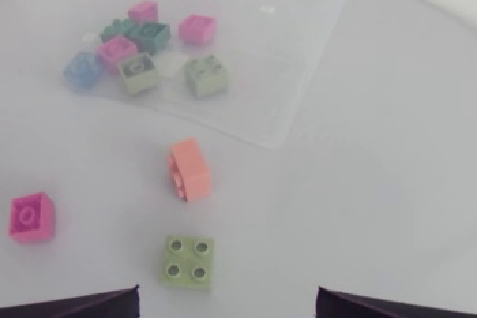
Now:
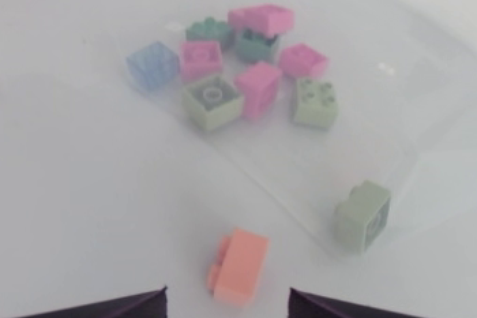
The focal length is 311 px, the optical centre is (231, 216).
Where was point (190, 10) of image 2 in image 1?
[97, 20]
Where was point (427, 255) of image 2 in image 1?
[337, 128]
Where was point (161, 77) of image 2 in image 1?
[93, 74]
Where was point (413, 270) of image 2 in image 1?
[328, 141]
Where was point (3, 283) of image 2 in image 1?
[22, 260]
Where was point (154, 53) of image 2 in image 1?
[83, 59]
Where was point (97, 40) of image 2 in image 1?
[31, 68]
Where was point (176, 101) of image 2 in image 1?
[110, 88]
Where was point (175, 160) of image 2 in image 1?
[123, 125]
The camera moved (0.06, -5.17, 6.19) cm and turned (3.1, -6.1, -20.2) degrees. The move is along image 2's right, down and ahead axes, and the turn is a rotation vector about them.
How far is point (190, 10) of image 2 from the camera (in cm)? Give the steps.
Same point in image 1: (97, 20)
Lens distortion: too large to triangulate
Depth by eye ≈ 29.8 cm
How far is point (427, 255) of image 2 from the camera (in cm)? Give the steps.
Same point in image 1: (337, 128)
Lens distortion: too large to triangulate
Depth by eye ≈ 19.1 cm
